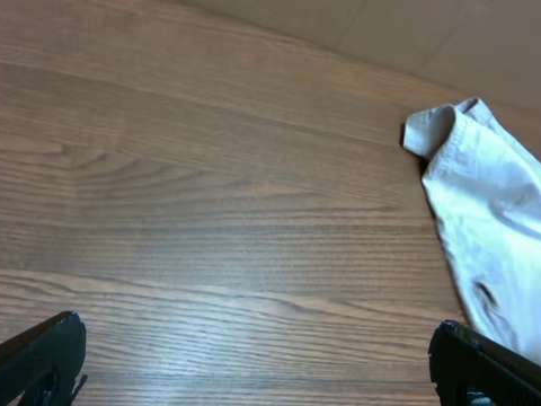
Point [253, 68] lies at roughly 19 inches from the camera.
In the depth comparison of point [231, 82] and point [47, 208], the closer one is point [47, 208].
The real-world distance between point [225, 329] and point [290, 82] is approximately 13 inches.
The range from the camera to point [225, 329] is 12 inches.
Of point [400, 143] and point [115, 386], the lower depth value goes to point [115, 386].
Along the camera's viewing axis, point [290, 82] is 19 inches out.
